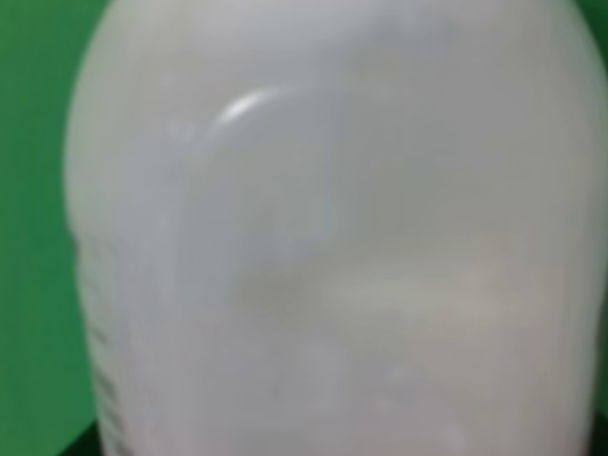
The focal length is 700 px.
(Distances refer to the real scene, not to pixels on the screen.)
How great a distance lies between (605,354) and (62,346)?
0.403 feet

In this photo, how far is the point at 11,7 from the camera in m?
0.147

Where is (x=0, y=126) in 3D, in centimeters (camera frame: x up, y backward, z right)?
(2.2, -15.2, -6.5)

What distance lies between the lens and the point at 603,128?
0.489ft

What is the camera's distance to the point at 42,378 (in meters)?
0.163

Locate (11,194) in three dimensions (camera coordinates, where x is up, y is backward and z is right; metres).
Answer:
(0.007, -0.155, -0.064)

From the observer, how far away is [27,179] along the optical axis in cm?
15.4

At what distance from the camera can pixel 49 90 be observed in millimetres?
150

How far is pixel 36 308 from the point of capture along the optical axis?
0.160 metres

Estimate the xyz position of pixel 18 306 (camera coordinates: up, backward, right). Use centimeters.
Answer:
(-1.8, -16.0, -6.5)

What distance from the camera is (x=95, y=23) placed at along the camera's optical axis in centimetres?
14.7

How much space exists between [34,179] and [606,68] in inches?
4.89

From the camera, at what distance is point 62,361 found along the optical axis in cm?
16.2

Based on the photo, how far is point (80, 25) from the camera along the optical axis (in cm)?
14.7
